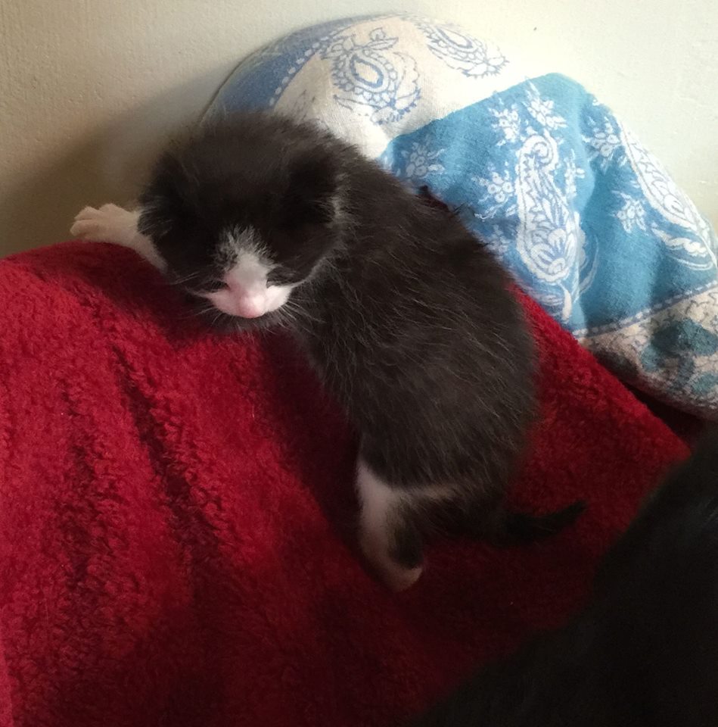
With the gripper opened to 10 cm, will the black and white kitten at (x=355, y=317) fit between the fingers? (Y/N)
Y
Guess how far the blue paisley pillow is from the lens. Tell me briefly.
In camera coordinates, the blue paisley pillow has a depth of 30.7 cm.
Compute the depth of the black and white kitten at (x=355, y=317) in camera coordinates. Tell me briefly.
The range from the camera to the black and white kitten at (x=355, y=317) is 28.3 cm.
